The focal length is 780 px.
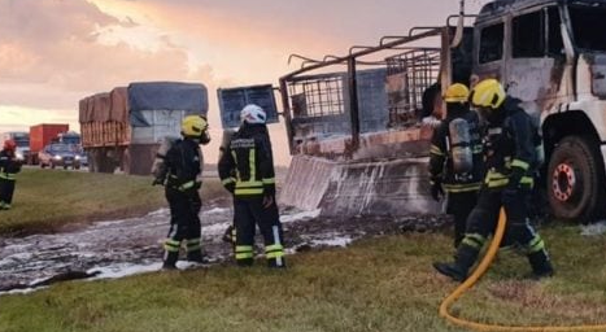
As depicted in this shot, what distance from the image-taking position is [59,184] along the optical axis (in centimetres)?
2621

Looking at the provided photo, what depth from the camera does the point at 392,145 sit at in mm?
12033

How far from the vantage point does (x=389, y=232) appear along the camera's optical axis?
10695 millimetres

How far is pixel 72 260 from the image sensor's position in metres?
11.6

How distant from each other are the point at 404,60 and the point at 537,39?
2.72 m

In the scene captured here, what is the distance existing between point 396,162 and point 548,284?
5.21 meters

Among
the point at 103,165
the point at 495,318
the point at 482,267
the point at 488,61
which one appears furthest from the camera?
the point at 103,165

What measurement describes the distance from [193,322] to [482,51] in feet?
19.3

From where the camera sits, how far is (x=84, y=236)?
1484cm

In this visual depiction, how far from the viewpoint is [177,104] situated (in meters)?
30.0

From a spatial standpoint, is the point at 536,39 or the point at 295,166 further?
the point at 295,166

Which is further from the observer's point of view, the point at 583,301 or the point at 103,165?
the point at 103,165

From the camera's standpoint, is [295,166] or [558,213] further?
[295,166]

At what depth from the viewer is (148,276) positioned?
867 centimetres

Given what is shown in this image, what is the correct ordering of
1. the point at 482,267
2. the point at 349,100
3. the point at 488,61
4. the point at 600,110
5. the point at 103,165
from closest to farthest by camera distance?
the point at 482,267 < the point at 600,110 < the point at 488,61 < the point at 349,100 < the point at 103,165

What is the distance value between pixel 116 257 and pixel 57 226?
254 inches

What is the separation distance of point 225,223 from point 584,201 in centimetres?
697

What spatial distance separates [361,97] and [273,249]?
5.04 meters

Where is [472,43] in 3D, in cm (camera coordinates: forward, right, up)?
(1047, 227, 164)

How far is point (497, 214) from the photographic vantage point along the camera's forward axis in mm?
7221

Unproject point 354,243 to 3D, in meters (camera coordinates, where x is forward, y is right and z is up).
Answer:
(10.21, 0.67, -1.00)

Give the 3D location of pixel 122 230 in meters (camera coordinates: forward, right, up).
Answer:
(15.15, -3.48, -1.24)

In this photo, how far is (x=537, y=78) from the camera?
932 centimetres
